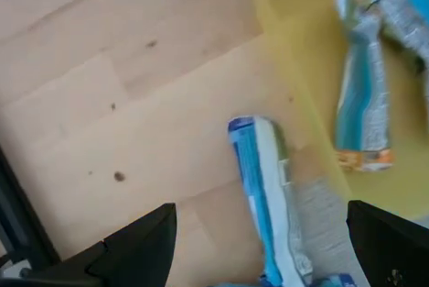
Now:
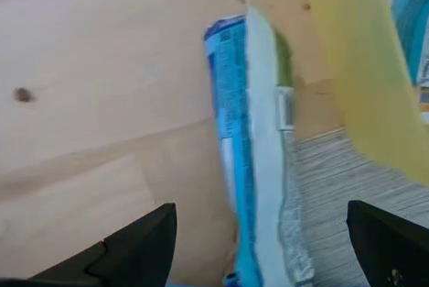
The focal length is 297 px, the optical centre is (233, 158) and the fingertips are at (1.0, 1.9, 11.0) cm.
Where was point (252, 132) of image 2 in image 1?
[265, 190]
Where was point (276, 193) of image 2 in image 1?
[284, 224]
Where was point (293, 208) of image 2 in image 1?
[295, 232]
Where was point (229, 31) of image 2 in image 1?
[244, 130]
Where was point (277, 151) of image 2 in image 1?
[282, 199]
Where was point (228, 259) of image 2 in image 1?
[260, 266]
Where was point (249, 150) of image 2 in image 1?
[265, 201]
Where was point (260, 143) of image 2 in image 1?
[271, 196]
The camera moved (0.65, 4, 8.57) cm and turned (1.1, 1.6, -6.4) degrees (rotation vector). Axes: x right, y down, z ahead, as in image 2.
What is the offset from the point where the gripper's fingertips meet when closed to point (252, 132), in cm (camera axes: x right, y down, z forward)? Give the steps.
Match in image 1: (265, 190)
Lens distortion: small
With the camera's turn undone = (265, 190) rotated by (-1.1, -1.6, 6.4) degrees = (253, 199)
Disparity in y = 199 - 132 = 67 px
Pixels from centre = 199 - 158 = 41 px
Depth = (focal length * move down - pixels from centre * move ahead) / disparity = (297 * 4 - 41 * 8.57) / 67 = (1188 - 351.37) / 67 = 836.63 / 67 = 12.5 cm
Right of the camera = (x - centre x) * depth / focal length = (252 - 233) * 12.5 / 297 = 0.8 cm
Down from the camera = (y - centre y) * depth / focal length = (132 - 158) * 12.5 / 297 = -1.1 cm
Offset = (right, down, depth) - fingertips = (0.8, -1.1, 12.5) - (1.0, 1.9, 11.0) = (-0.2, -3.0, 1.5) cm
Between the fingers? no
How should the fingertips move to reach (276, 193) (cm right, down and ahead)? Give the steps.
Match in image 1: (284, 224)
Lens distortion: small
With the camera's turn undone = (284, 224) rotated by (-1.1, -1.6, 6.4) degrees = (268, 235)
Disparity in y = 235 - 193 = 42 px
Pixels from centre = 235 - 158 = 77 px
Depth = (focal length * move down - pixels from centre * move ahead) / disparity = (297 * 4 - 77 * 8.57) / 42 = (1188 - 659.89) / 42 = 528.11 / 42 = 12.6 cm
Right of the camera = (x - centre x) * depth / focal length = (276 - 233) * 12.6 / 297 = 1.8 cm
Down from the camera = (y - centre y) * depth / focal length = (193 - 158) * 12.6 / 297 = 1.5 cm
Offset = (right, down, depth) - fingertips = (1.8, 1.5, 12.6) - (1.0, 1.9, 11.0) = (0.8, -0.4, 1.6) cm
Between the fingers? no
